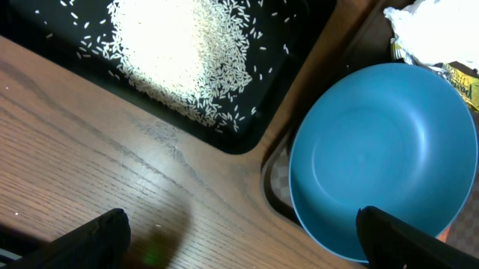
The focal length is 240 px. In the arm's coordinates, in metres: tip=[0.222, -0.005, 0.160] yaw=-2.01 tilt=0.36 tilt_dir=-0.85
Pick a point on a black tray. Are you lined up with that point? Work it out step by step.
Black tray: pixel (24, 28)
Where the gripper would land: (219, 153)
Offset right in the picture: about -0.175 m
Offset up in the picture: about 0.111 m
Picture right, in the arm's axes = (cos(yaw), sin(yaw)) = (cos(-2.01), sin(-2.01)) = (-0.425, -0.905)
Picture up, in the arm's axes = (-sin(yaw), cos(yaw)) = (0.905, -0.425)
Move = offset right * picture right + offset up * picture up = -0.175 * (-0.425, -0.905) + 0.111 * (0.905, -0.425) = (0.175, 0.111) m
Target = tip + move = (0.222, -0.005) + (0.175, 0.111) = (0.397, 0.106) m
Distance to move = sqrt(0.175^2 + 0.111^2) = 0.207 m
Lined up (within 0.02 m)? 0.207 >= 0.02, so no
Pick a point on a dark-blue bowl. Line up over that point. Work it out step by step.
Dark-blue bowl: pixel (385, 152)
Where the gripper would land: (219, 153)
Offset right in the picture: about 0.196 m
Offset up in the picture: about -0.008 m
Picture right, in the arm's axes = (cos(yaw), sin(yaw)) = (cos(-2.01), sin(-2.01)) = (-0.425, -0.905)
Picture up, in the arm's axes = (-sin(yaw), cos(yaw)) = (0.905, -0.425)
Move = offset right * picture right + offset up * picture up = 0.196 * (-0.425, -0.905) + (-0.008) * (0.905, -0.425) = (-0.091, -0.174) m
Target = tip + move = (0.222, -0.005) + (-0.091, -0.174) = (0.131, -0.179) m
Distance to move = sqrt((-0.091)^2 + (-0.174)^2) = 0.196 m
Lined up before moving (within 0.02 m)? 0.196 >= 0.02, so no
